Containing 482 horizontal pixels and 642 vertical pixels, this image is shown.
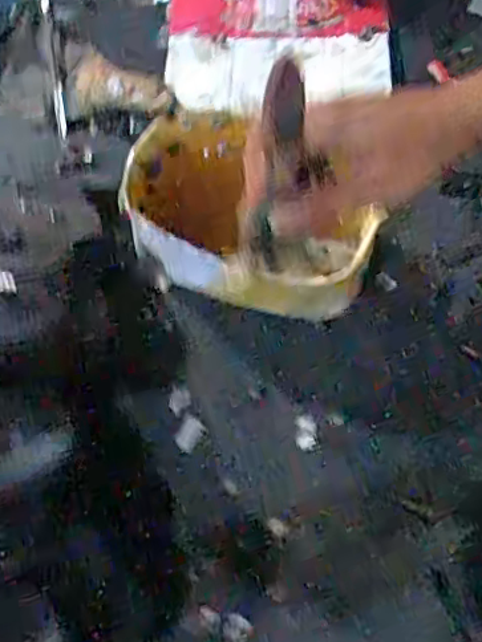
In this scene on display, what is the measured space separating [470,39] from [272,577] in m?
0.568

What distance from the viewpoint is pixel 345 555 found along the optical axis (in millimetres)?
554

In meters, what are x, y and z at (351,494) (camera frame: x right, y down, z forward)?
(0.084, 0.131, 0.570)

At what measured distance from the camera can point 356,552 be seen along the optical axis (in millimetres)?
554

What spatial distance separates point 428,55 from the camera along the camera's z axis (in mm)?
759

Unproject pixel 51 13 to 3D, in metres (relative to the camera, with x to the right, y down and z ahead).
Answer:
(-0.205, -0.332, 0.773)

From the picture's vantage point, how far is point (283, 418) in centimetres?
58.3

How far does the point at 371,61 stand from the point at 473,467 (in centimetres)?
40.1

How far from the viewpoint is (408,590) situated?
53.8cm

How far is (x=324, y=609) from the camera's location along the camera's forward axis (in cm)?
53.7

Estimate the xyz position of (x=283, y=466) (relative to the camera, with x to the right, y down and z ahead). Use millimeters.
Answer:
(33, 111, 576)

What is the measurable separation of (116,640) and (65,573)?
2.21 inches

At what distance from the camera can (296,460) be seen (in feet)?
1.892

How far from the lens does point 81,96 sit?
0.695 metres

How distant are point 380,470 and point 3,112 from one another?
488 mm

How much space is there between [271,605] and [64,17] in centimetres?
63.8

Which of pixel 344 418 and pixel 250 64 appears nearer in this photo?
pixel 344 418

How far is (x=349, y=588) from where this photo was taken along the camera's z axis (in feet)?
1.786

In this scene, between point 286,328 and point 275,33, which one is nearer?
point 286,328
